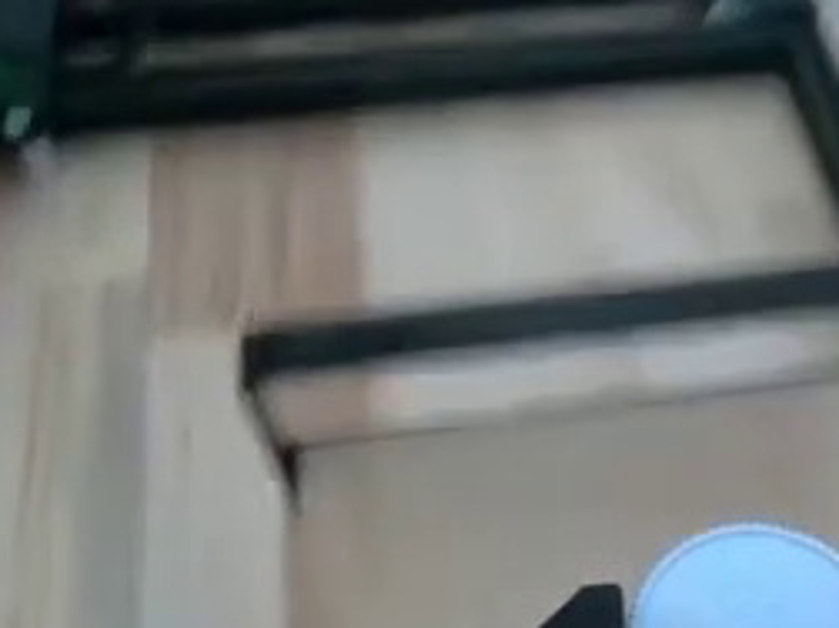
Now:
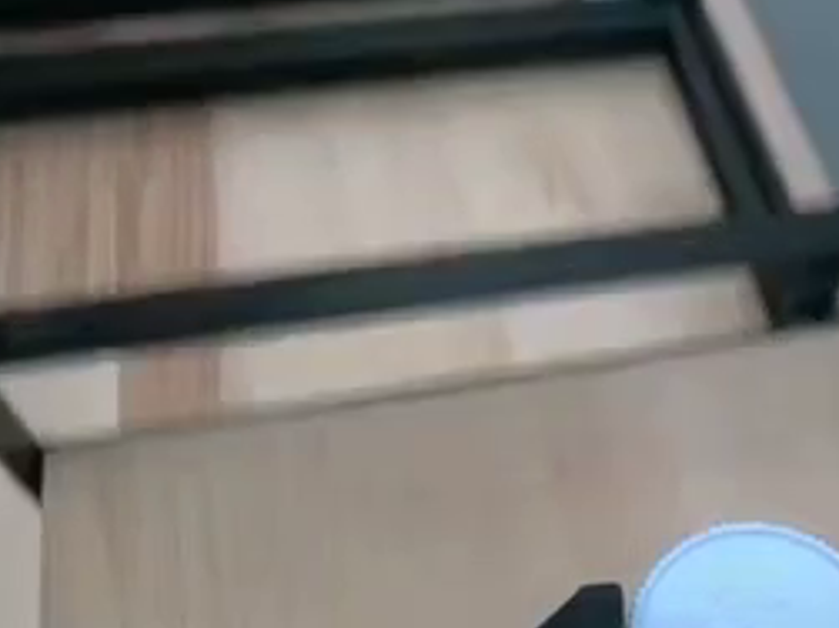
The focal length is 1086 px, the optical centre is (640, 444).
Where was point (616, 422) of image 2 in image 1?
[805, 442]
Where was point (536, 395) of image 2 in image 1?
[731, 415]
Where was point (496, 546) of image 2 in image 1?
hidden
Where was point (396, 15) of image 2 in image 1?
[525, 33]
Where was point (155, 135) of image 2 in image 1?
[303, 146]
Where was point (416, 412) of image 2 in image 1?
[624, 427]
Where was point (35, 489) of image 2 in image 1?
[292, 488]
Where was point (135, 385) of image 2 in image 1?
hidden
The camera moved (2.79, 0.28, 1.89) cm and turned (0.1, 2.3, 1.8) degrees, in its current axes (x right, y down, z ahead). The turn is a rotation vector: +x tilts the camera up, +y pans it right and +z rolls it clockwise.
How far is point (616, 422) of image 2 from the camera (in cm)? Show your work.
Same point in image 1: (805, 442)
Lens distortion: small
Without the rotation = (805, 442) rotated by (-0.1, -2.3, -1.8) degrees = (761, 439)
Parallax in x = 761 - 616 = 145 px
Pixels from centre = 761 - 640 = 121 px
Depth = (focal length * move right - pixels from centre * move ahead) / parallax = (1086 * 2.79 - 121 * 1.89) / 145 = (3029.94 - 228.69) / 145 = 2801.25 / 145 = 19.3 cm
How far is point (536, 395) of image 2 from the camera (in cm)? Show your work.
Same point in image 1: (731, 415)
Lens distortion: small
Without the rotation = (731, 415) rotated by (-0.1, -2.3, -1.8) degrees = (686, 415)
Parallax in x = 686 - 536 = 150 px
Pixels from centre = 686 - 640 = 46 px
Depth = (focal length * move right - pixels from centre * move ahead) / parallax = (1086 * 2.79 - 46 * 1.89) / 150 = (3029.94 - 86.94) / 150 = 2943 / 150 = 19.6 cm
